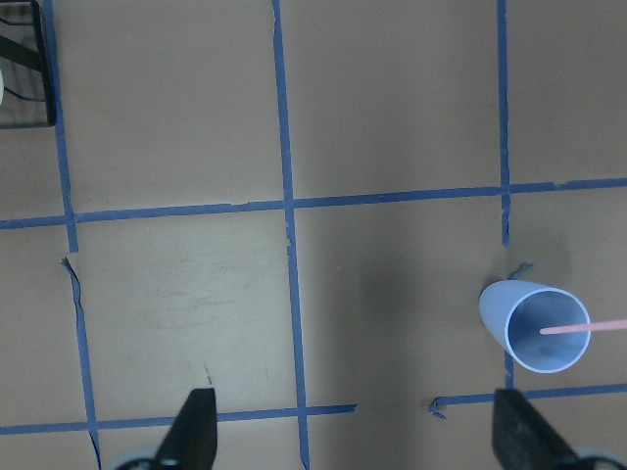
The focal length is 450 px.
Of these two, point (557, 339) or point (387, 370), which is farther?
point (387, 370)

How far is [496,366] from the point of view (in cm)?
52.3

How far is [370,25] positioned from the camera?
1.599 feet

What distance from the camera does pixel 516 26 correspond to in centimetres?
48.9

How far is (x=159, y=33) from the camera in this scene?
48.5 cm

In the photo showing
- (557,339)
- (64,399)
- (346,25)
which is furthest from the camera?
(64,399)

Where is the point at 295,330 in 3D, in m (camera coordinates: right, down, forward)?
(-0.024, 0.106, 0.516)

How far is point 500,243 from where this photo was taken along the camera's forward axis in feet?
1.675

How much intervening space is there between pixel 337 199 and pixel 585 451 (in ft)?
1.370

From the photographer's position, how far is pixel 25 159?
0.494 m

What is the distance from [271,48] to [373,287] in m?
0.284

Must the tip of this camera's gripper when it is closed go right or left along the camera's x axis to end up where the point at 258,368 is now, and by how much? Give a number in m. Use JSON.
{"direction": "left", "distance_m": 0.079}

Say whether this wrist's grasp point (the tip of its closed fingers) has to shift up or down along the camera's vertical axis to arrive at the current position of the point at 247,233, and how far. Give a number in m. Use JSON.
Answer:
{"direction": "up", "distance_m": 0.061}

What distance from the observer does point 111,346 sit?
515mm

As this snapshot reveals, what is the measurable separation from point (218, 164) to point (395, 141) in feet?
0.640

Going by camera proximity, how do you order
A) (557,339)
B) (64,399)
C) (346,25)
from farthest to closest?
(64,399)
(346,25)
(557,339)

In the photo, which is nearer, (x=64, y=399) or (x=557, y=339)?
(x=557, y=339)

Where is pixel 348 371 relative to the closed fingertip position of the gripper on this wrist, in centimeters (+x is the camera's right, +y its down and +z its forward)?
(2.5, 9.7, 36.1)

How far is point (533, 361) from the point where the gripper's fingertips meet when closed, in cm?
33.9

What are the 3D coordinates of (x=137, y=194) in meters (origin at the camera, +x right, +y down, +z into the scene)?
(-0.196, -0.047, 0.500)

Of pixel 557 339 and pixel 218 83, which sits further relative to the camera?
pixel 218 83

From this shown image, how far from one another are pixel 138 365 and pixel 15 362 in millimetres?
140

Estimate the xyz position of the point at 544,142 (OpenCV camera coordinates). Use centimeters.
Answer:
(25.2, -10.4, 50.1)

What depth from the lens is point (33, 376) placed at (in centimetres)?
51.6

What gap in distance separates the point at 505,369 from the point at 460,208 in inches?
7.65

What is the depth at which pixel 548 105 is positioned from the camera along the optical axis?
1.632 feet

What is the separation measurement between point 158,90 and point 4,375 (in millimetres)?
367
